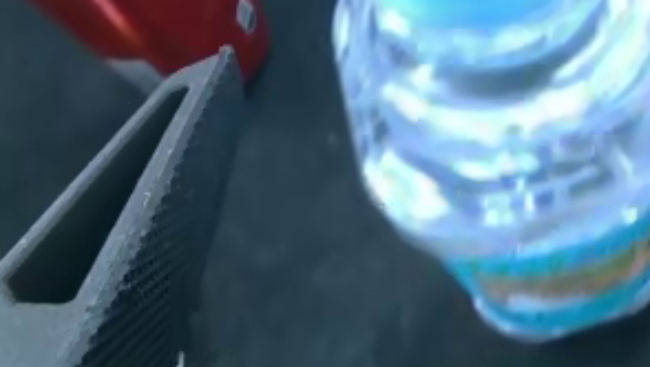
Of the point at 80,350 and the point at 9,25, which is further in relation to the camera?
the point at 9,25

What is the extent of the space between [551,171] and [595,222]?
1.5 cm

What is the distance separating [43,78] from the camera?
1.058ft

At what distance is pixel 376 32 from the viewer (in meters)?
0.101

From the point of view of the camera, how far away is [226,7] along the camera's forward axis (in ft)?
0.835

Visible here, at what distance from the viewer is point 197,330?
0.842 feet

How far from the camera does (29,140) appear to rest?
31.3cm

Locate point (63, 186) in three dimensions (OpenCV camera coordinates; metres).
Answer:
(-0.099, 0.000, 0.299)

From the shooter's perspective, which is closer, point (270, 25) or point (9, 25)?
point (270, 25)

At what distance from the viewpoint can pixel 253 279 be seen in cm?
25.5

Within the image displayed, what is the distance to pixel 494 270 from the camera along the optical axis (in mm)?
125

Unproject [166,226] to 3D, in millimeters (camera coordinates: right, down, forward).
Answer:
(-20, 5, 98)

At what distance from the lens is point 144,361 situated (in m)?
0.092

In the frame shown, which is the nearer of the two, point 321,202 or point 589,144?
point 589,144

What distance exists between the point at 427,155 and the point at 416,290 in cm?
13.6

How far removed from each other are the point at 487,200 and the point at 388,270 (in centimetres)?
13.7

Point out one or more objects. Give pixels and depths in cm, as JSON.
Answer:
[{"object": "bottle", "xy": [509, 133], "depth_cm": 9.5}]

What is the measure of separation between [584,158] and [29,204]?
25.2 cm
